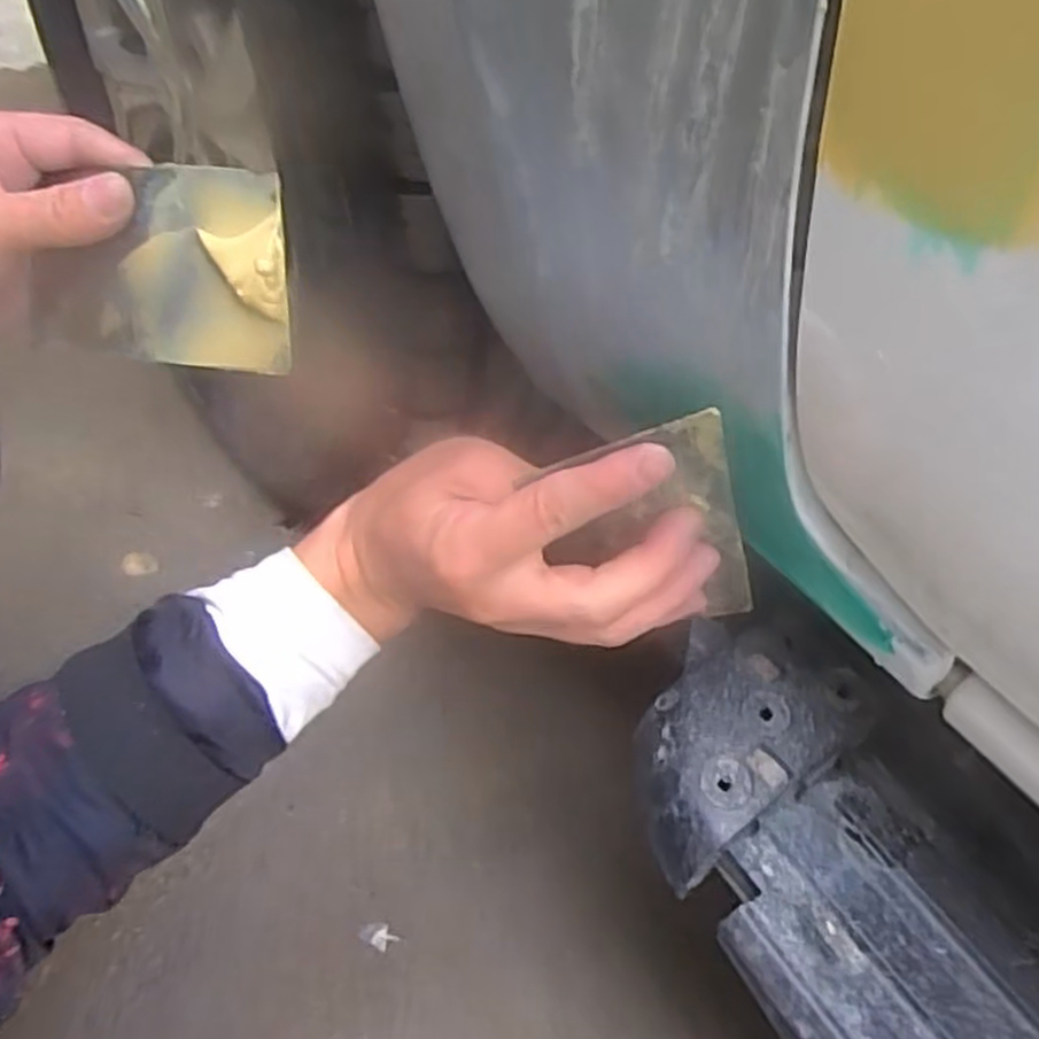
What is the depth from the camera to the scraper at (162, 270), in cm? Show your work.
Edges: (36, 270), (288, 270)
Physical span across the line of sight ≈ 9.5 cm
Span in pixels = 288 - 36 = 252 px
Focal length ≈ 880 px
Depth = focal length · physical span / span in pixels = 880 · 9.5 / 252 = 33.2 cm
